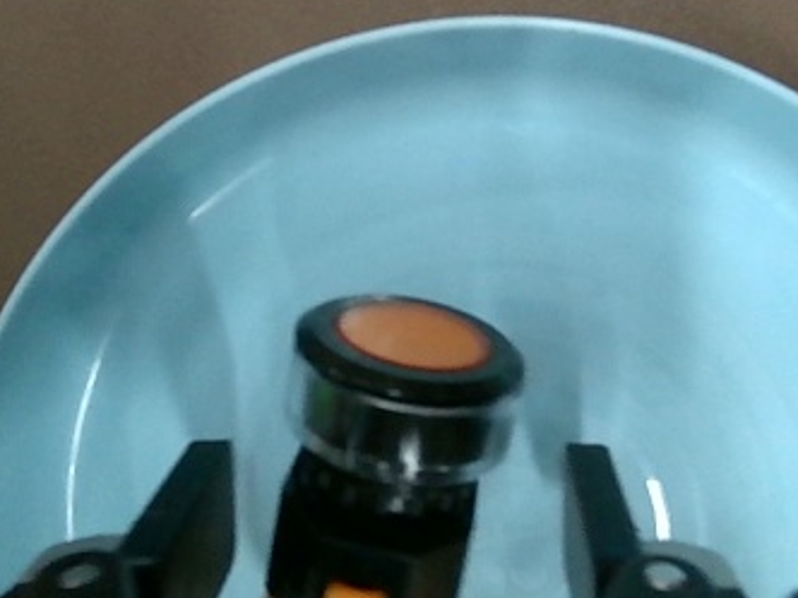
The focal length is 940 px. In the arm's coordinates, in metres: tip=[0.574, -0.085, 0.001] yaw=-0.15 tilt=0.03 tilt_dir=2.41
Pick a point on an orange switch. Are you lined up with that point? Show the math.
Orange switch: at (392, 483)
Going straight down, the gripper lands at: (396, 520)
Gap right in the image ≈ 0.003 m
Gap up in the image ≈ 0.019 m
Image right, in the arm's axes = (cos(yaw), sin(yaw)) = (cos(-0.15), sin(-0.15)) = (0.989, -0.149)
Image up, in the arm's axes = (-sin(yaw), cos(yaw)) = (0.149, 0.989)
Move = gap right × image right + gap up × image up = 0.003 × (0.989, -0.149) + 0.019 × (0.149, 0.989) = (0.006, 0.018) m
Target = tip + move = (0.574, -0.085) + (0.006, 0.018) = (0.580, -0.067) m
Length of the move = √(0.006² + 0.018²) = 0.019 m
Lined up (within 0.02 m)? 0.019 < 0.02, so yes
